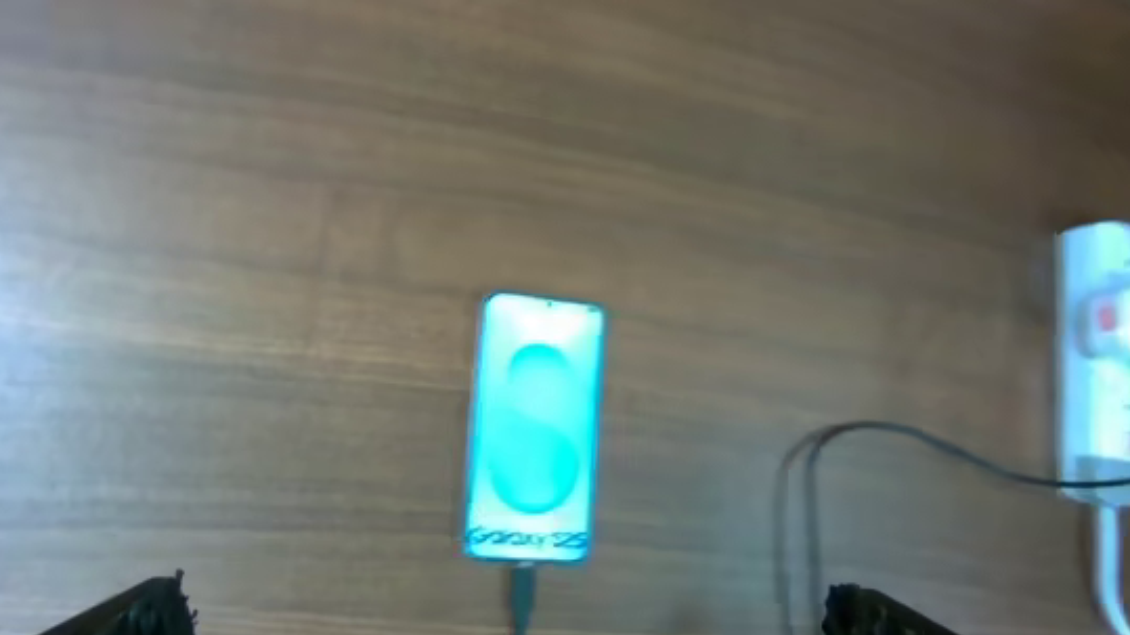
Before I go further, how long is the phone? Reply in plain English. About 146 mm, I think.
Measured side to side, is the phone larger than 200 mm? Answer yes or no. no
